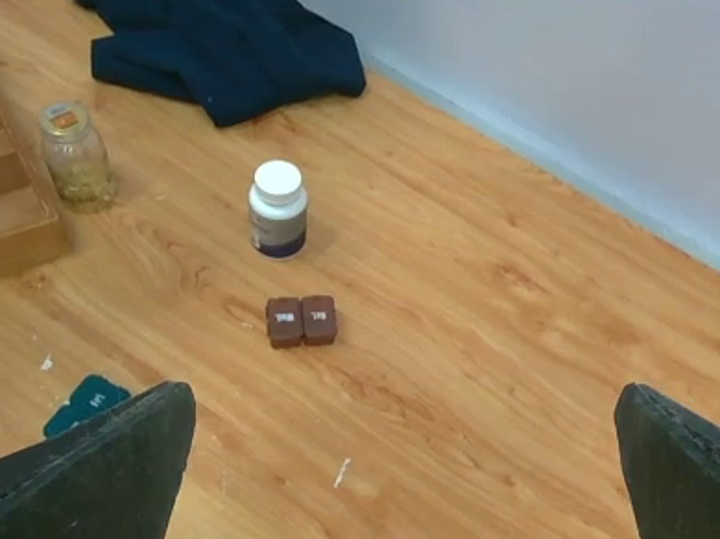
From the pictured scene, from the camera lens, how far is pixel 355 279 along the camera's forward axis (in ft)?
2.215

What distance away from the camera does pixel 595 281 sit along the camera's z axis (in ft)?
2.292

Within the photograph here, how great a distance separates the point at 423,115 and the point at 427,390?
34.4 centimetres

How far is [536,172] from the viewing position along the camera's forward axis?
78.0 cm

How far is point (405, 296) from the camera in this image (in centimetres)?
67.0

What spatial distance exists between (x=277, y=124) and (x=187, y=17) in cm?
15.8

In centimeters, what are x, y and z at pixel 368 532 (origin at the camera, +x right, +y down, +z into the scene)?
(0.7, 20.1, 53.9)

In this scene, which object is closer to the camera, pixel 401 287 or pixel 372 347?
pixel 372 347

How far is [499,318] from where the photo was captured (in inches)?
26.12

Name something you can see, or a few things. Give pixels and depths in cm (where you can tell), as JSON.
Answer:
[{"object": "small glass jar", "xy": [74, 154]}, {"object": "white-capped pill bottle", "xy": [277, 211], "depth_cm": 62.6}, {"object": "dark blue cloth", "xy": [192, 11], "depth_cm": 81.4}]

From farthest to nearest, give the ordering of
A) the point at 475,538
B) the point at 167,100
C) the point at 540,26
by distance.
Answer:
the point at 167,100, the point at 540,26, the point at 475,538

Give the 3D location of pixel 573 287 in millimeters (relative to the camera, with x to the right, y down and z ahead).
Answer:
(211, 17, 693)

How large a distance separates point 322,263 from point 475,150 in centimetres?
23.1

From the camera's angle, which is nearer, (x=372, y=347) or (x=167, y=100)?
(x=372, y=347)

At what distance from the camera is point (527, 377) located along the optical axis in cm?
62.9

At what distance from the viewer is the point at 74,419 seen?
1.801 ft

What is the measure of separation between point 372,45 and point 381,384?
1.462ft

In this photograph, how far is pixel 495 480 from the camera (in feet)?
1.870
